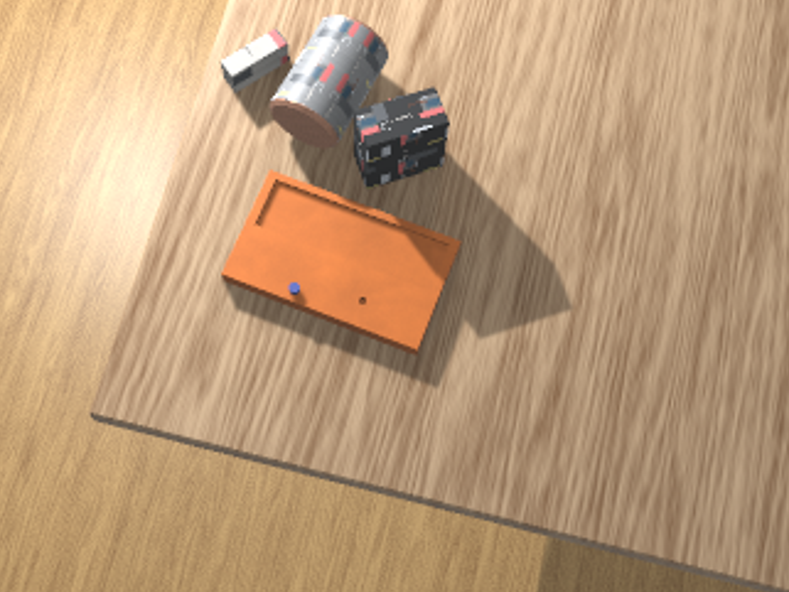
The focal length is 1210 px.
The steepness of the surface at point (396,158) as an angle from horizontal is 90 deg.
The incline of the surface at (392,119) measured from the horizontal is 0 deg.
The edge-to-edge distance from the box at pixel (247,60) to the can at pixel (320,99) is 0.020 m.
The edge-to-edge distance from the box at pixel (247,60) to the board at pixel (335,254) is 0.098 m.
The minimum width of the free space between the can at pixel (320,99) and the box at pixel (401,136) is 0.012 m.
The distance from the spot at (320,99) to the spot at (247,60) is 0.103 m.
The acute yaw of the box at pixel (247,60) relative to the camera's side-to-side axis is 36 deg.
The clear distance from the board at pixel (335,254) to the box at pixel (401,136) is 0.022 m.
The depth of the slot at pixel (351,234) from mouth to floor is 0.005 m.
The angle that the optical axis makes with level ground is 71 deg.
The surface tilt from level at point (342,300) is 0 deg.
